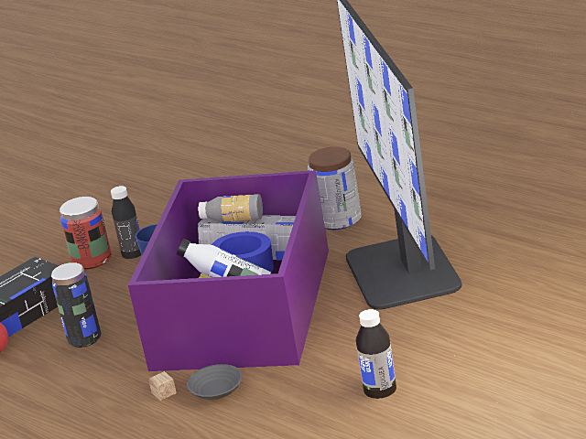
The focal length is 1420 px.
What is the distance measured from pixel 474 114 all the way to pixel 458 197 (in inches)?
15.26

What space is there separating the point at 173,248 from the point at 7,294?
12.39 inches

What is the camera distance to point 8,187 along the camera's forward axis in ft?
10.34

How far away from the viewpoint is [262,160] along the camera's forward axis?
10.077 feet

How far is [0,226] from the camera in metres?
2.98

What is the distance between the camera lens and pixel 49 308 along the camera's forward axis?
2.62 m

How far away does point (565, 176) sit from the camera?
278.9 centimetres

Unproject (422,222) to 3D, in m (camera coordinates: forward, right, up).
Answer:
(2.239, 0.204, -0.005)

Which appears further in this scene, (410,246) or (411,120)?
(410,246)

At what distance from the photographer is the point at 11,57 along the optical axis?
3921 mm

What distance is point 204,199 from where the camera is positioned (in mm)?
2645

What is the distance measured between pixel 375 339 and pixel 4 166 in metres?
1.37

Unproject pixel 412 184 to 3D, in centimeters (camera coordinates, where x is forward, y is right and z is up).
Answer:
(225.1, 18.9, 5.6)

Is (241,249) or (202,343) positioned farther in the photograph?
(241,249)

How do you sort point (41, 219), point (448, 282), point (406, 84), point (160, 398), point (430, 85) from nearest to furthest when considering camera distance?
1. point (406, 84)
2. point (160, 398)
3. point (448, 282)
4. point (41, 219)
5. point (430, 85)

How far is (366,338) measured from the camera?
2180 mm

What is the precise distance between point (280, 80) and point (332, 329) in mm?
1177
